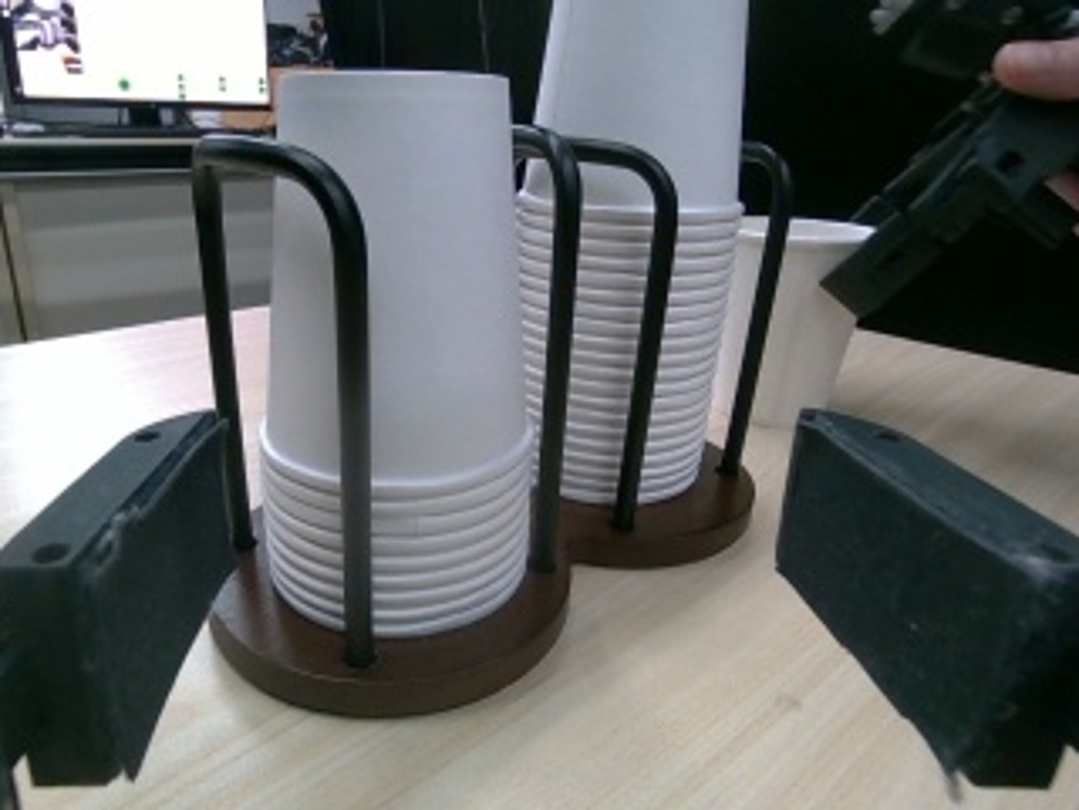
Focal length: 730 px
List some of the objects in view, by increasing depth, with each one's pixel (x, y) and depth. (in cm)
- white paper cup: [315, 548], 18.6 cm
- white paper cup: [665, 79], 20.8 cm
- white paper cup: [635, 248], 22.0 cm
- white paper cup: [713, 261], 22.8 cm
- white paper cup: [692, 318], 23.2 cm
- white paper cup: [541, 207], 23.5 cm
- white paper cup: [699, 329], 23.5 cm
- white paper cup: [679, 386], 24.0 cm
- white paper cup: [531, 268], 24.1 cm
- white paper cup: [534, 285], 24.1 cm
- white paper cup: [588, 410], 24.2 cm
- white paper cup: [598, 487], 25.1 cm

